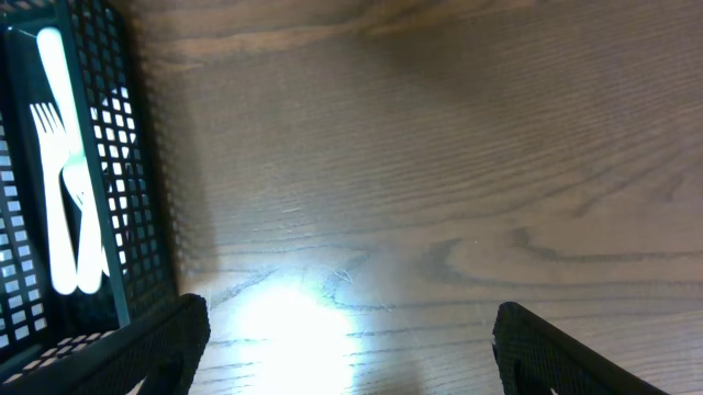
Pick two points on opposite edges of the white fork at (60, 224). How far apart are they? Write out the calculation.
Real size ~ 15.7 cm
Edges: (46, 105), (69, 293)
Size in the image = sqrt((69 - 46)**2 + (293 - 105)**2) = 189 px
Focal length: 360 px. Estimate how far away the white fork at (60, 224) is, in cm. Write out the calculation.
Depth = focal length * real size / size in the image = 360 * 15.7 / 189 = 29.9 cm
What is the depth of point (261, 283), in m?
0.308
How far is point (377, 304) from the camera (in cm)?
30.7
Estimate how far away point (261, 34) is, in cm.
29.4
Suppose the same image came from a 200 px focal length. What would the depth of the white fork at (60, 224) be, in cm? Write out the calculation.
Depth = focal length * real size / size in the image = 200 * 15.7 / 189 = 16.6 cm
